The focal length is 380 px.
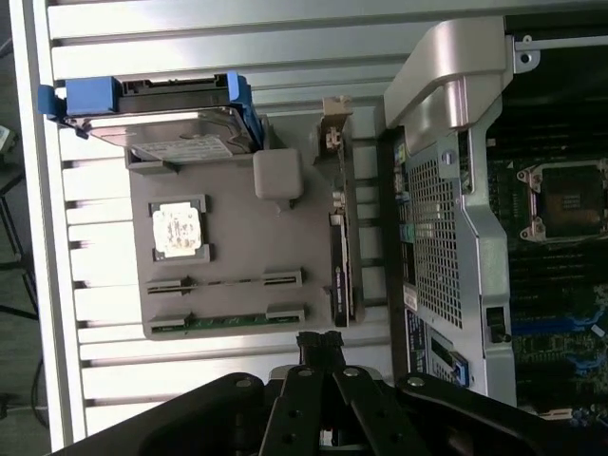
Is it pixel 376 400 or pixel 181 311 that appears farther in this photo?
pixel 181 311

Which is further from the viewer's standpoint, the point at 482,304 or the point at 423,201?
the point at 423,201

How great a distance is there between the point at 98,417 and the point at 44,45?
1.229 ft

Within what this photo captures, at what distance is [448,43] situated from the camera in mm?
202

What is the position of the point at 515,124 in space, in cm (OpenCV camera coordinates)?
(20.0, -10.1, 34.8)

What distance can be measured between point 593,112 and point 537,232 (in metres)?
0.124

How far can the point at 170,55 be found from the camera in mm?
367

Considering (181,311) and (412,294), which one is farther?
(181,311)

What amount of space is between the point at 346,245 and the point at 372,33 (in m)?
0.225

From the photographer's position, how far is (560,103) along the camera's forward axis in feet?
1.124

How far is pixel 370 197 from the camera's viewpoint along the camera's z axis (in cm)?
37.2

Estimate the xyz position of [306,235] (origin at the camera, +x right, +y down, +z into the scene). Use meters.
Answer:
(0.003, 0.002, 0.361)

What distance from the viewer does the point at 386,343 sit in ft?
1.223

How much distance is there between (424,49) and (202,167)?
0.224 meters

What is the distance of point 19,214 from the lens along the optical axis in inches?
45.90

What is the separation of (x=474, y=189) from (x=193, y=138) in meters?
0.185

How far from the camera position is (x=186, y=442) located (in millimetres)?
86

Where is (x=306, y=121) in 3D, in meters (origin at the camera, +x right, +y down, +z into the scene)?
(0.003, -0.108, 0.363)

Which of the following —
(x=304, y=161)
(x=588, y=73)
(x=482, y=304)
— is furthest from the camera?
(x=304, y=161)

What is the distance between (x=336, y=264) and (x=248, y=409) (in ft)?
0.657

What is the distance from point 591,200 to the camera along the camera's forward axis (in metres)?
0.351

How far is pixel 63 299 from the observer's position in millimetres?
369

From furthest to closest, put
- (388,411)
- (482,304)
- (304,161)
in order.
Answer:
(304,161), (482,304), (388,411)
